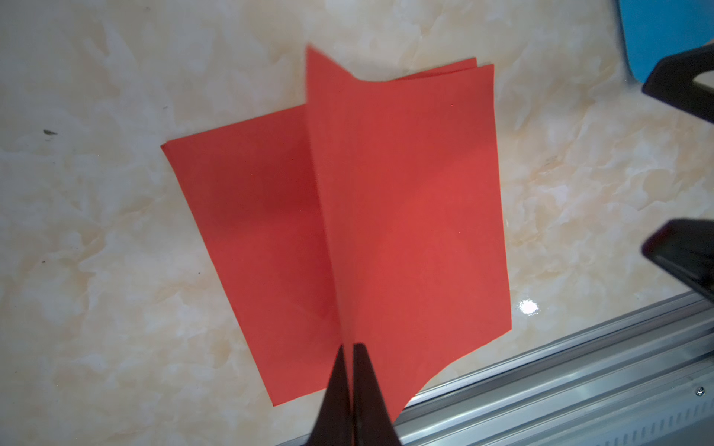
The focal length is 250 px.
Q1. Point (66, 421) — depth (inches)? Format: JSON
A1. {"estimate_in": 7.0}

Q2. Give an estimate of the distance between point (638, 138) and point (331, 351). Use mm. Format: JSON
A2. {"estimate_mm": 275}

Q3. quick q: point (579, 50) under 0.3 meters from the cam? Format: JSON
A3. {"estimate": true}

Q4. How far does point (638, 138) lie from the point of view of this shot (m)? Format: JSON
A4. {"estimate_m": 0.186}

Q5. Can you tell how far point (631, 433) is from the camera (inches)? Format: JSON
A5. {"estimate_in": 10.4}

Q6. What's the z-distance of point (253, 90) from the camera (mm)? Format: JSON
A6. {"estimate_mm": 144}

